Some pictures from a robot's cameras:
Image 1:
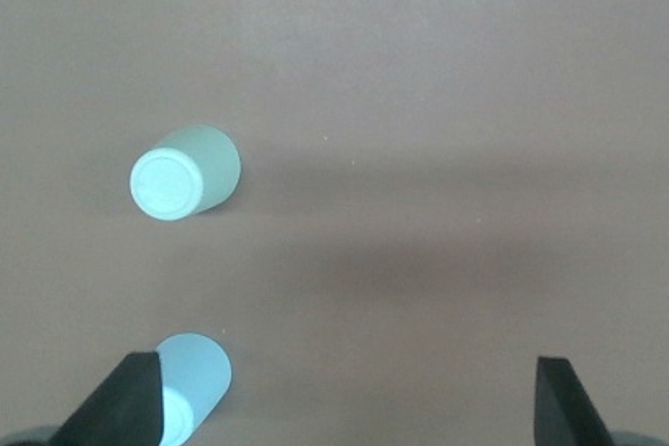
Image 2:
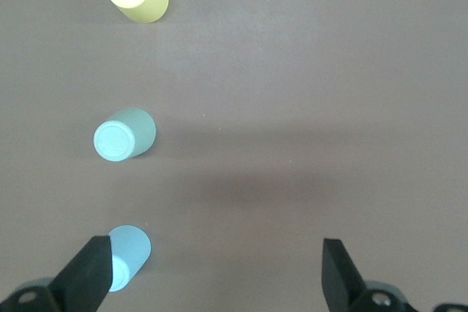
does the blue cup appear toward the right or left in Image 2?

left

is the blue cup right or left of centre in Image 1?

left

